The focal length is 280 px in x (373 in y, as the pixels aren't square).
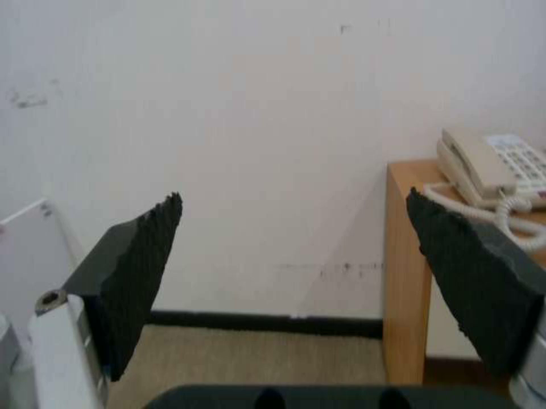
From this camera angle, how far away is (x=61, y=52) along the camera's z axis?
31.48 inches

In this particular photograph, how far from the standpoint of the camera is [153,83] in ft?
2.53

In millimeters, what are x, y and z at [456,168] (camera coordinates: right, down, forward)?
(346, -50, 519)

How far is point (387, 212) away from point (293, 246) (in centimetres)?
27.9

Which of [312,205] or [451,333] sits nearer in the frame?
[451,333]

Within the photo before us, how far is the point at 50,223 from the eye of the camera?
3.141 feet

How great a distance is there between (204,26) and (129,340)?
0.73 meters

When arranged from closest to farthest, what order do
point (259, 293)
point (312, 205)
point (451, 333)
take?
point (451, 333)
point (312, 205)
point (259, 293)

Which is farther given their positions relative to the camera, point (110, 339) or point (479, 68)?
point (479, 68)

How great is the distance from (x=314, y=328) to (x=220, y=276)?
0.34 m

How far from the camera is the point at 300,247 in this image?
33.53 inches

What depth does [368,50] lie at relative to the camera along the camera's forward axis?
25.27 inches

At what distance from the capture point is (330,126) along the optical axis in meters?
0.71

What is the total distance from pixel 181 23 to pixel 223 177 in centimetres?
32.2

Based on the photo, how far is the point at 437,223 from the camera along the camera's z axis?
0.10 metres

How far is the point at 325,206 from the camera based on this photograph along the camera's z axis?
79.0cm

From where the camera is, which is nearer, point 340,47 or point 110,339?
point 110,339

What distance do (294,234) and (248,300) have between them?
10.39 inches

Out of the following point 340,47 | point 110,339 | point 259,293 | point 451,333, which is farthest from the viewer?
point 259,293

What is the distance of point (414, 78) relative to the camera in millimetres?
642

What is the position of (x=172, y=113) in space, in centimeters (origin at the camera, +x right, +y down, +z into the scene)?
(-28.2, -19.3, 78.9)

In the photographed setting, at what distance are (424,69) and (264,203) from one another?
1.565 feet

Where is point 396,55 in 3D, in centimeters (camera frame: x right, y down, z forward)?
(28.6, -25.5, 63.5)
